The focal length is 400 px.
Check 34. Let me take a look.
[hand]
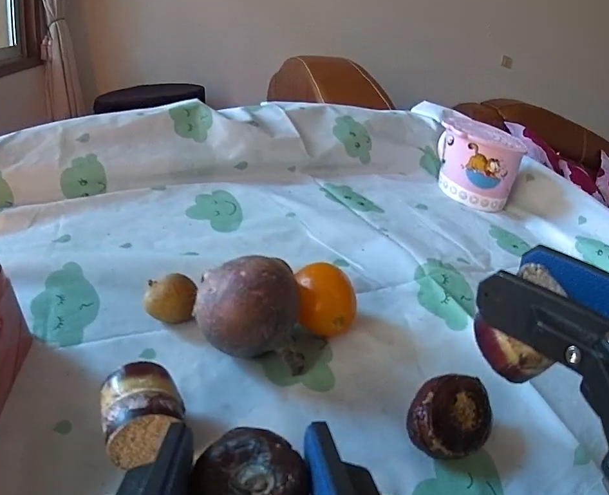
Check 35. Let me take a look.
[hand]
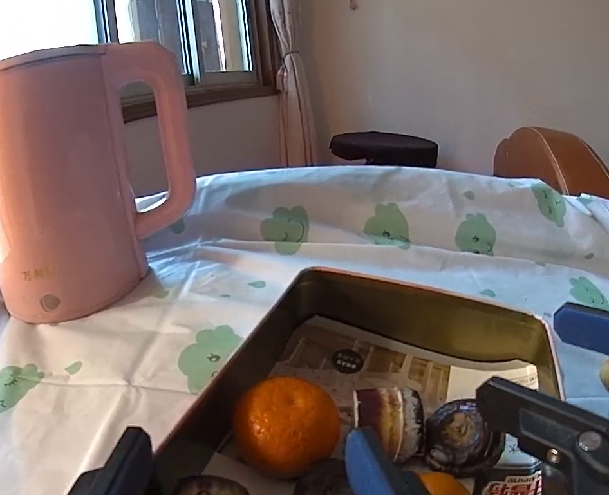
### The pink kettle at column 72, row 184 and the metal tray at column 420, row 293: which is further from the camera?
The pink kettle.

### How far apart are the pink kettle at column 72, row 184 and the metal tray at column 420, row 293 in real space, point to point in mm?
About 245 mm.

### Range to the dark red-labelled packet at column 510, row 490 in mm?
About 135 mm.

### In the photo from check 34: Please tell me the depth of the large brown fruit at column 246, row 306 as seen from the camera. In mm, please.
About 159 mm.

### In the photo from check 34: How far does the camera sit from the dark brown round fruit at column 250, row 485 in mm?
About 89 mm.

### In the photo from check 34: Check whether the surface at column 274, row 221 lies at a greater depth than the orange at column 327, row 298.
Yes.

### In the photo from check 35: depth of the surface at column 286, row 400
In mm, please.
About 147 mm.

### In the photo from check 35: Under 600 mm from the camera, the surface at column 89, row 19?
No.

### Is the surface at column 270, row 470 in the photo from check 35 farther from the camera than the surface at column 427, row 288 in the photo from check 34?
No.

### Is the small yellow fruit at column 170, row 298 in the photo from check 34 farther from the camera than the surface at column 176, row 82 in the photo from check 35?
No.

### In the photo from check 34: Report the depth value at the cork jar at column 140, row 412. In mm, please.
About 113 mm.

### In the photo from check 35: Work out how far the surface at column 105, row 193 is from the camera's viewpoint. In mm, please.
About 273 mm.

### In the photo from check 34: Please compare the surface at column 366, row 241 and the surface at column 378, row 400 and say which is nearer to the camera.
The surface at column 378, row 400.

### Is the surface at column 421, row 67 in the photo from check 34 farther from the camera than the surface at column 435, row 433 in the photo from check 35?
Yes.

